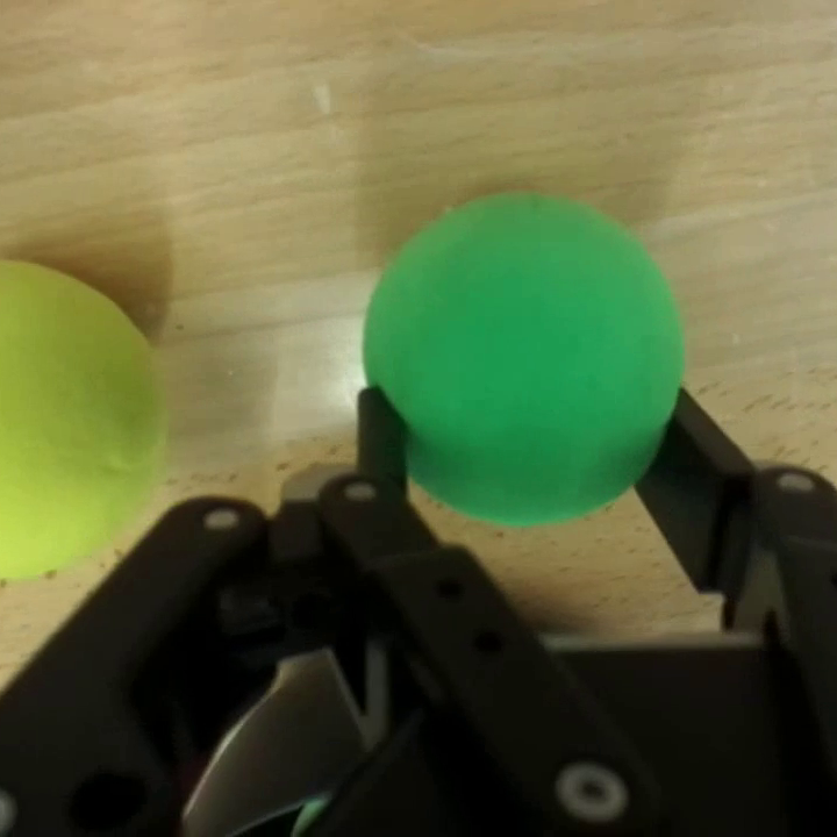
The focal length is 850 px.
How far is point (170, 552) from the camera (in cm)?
10.9
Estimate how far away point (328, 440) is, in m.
0.205
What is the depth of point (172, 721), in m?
0.098
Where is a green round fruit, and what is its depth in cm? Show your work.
Location: (523, 338)
Endpoints: (402, 418), (671, 290)
Size in the image = sqrt((671 - 402)**2 + (418 - 290)**2) = 298 px
Actual size ~ 5.0 cm
Depth = focal length * actual size / size in the image = 850 * 5.0 / 298 = 14.3 cm
